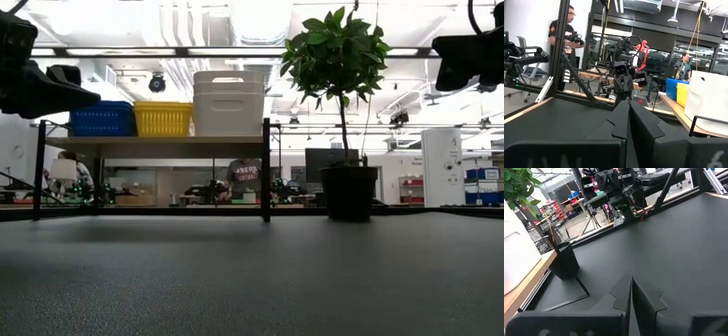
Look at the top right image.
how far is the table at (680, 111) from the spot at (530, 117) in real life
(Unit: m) 0.50
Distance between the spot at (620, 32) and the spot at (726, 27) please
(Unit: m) 2.67
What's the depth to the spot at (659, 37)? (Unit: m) 3.88
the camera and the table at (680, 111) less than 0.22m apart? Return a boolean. false
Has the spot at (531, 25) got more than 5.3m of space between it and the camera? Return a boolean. false
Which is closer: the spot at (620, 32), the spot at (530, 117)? spot at (530, 117)
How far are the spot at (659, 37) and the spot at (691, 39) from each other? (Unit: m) 0.82
